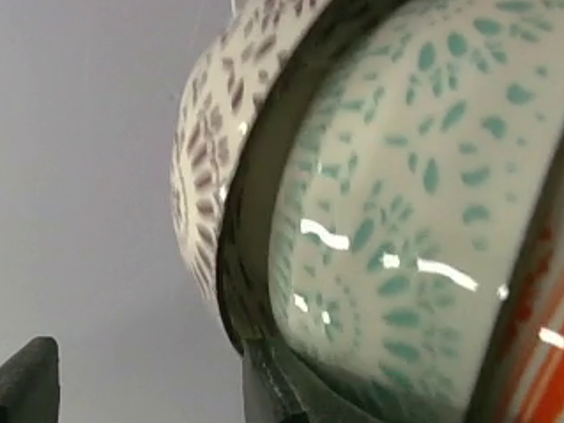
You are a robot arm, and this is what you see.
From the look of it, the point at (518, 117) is 0.101 m from the camera.
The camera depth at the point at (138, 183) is 0.453 m.
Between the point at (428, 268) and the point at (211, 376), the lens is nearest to the point at (428, 268).
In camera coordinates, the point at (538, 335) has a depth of 0.096 m.
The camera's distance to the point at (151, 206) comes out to 0.456 m.
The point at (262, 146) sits 0.129 m from the camera.
